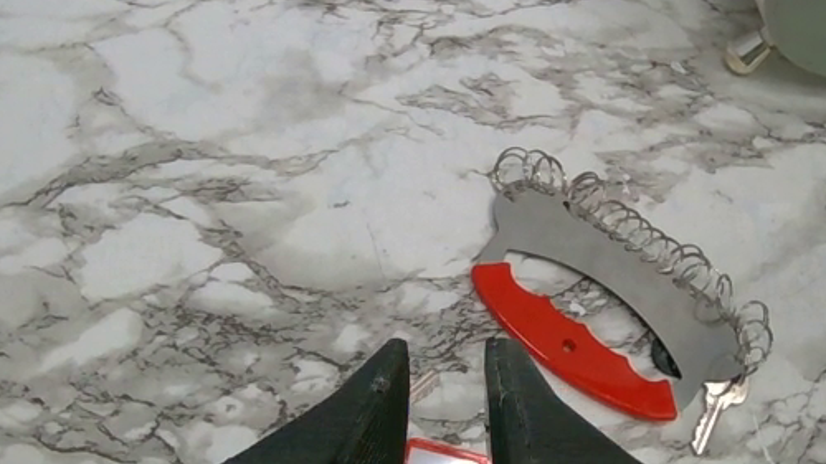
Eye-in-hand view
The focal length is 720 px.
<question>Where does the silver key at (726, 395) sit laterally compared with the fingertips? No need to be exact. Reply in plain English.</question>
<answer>Close to 5 inches right.</answer>
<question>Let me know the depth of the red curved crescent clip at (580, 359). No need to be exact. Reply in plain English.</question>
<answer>About 13 inches.</answer>
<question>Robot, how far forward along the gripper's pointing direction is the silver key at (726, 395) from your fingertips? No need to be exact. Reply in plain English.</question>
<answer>4 inches or so.</answer>
